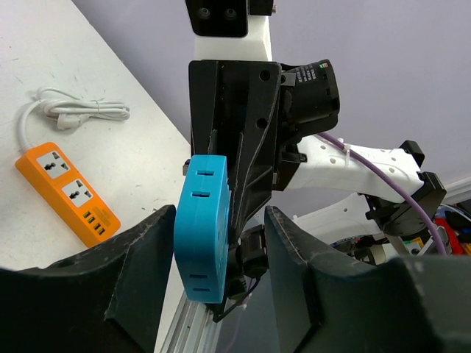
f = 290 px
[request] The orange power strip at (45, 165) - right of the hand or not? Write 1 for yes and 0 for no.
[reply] 0
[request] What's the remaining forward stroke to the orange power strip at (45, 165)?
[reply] About 0.175 m.
